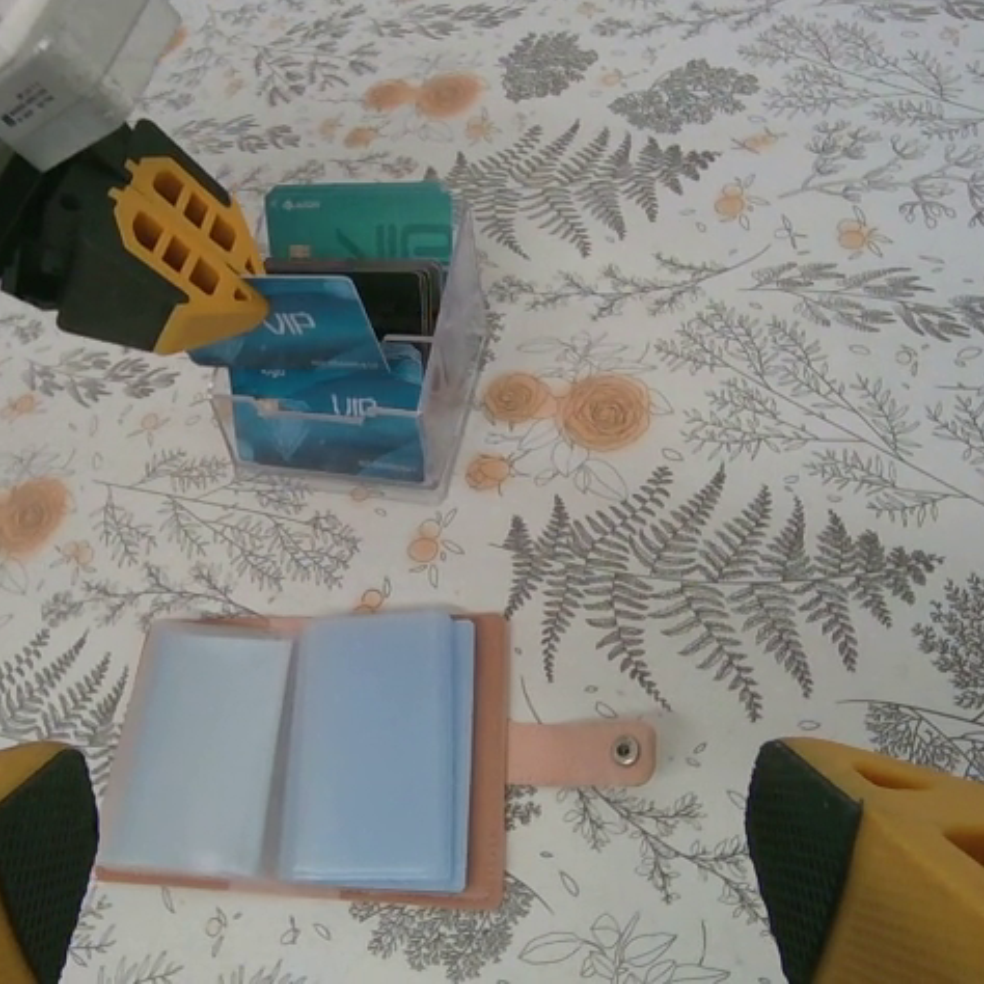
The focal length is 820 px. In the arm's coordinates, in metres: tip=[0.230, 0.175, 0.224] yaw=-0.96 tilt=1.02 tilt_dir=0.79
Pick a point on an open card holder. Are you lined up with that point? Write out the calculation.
Open card holder: pixel (302, 777)
Spot straight below the gripper: (602, 903)
Offset right in the picture ≈ -0.105 m
Offset up in the picture ≈ 0.044 m
Picture right, in the arm's axes = (cos(yaw), sin(yaw)) = (cos(-0.96), sin(-0.96)) = (0.574, -0.819)
Picture up, in the arm's axes = (-sin(yaw), cos(yaw)) = (0.819, 0.574)
Move = offset right * picture right + offset up * picture up = -0.105 * (0.574, -0.819) + 0.044 * (0.819, 0.574) = (-0.024, 0.111) m
New position = tip + move = (0.230, 0.175) + (-0.024, 0.111) = (0.206, 0.286) m
Length of the move = sqrt((-0.024)^2 + 0.111^2) = 0.114 m
Lined up (within 0.02 m)? 0.114 >= 0.02, so no
